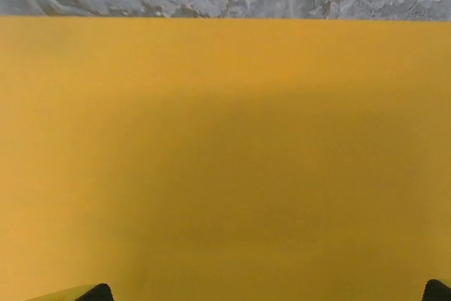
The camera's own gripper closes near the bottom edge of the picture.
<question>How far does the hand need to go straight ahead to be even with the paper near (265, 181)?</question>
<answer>About 4.0cm.</answer>
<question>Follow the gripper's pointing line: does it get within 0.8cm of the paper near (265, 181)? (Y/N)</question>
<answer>N</answer>
